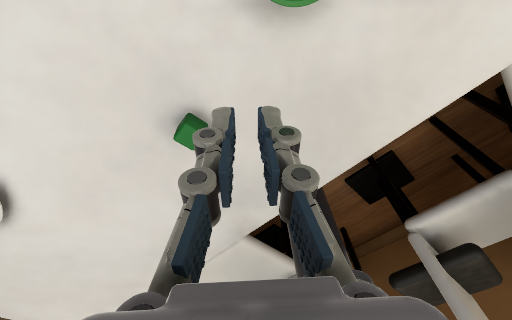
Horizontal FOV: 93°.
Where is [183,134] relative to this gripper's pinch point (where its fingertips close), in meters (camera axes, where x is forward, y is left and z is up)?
(0.218, 0.101, 0.025)

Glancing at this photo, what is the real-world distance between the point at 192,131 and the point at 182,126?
0.051 ft

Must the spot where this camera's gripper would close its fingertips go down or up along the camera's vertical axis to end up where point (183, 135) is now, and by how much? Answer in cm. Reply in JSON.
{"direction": "up", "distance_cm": 2.4}

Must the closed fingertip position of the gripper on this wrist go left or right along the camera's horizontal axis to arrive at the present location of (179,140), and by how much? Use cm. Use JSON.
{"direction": "left", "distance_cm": 10.9}

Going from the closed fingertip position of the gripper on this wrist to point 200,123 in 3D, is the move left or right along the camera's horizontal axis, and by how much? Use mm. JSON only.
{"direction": "left", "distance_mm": 79}

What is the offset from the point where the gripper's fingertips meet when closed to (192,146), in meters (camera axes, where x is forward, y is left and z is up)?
(0.232, 0.091, 0.008)

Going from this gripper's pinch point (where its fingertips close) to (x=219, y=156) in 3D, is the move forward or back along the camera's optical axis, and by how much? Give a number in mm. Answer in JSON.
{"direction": "back", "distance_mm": 29}

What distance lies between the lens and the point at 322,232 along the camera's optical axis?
77 mm

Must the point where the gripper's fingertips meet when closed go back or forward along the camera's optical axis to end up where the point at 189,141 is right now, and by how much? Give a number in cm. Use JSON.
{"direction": "forward", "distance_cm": 22.6}

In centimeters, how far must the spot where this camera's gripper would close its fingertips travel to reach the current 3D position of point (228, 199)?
4.3

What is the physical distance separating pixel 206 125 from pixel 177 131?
0.150 ft

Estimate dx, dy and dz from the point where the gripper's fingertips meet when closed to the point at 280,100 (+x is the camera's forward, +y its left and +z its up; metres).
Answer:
(0.233, -0.042, 0.078)

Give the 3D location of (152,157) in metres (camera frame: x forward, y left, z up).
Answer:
(0.427, 0.181, 0.004)

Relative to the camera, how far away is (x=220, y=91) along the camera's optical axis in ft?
1.179

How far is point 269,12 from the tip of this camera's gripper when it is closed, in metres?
0.234

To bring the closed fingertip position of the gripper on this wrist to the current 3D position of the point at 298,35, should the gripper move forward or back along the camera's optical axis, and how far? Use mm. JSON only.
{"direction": "forward", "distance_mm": 179}

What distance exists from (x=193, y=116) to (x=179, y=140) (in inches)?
1.67

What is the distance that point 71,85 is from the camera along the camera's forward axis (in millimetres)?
343

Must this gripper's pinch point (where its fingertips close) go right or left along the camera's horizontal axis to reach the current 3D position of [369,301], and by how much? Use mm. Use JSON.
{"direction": "right", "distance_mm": 28}

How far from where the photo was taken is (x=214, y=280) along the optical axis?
4.004 feet
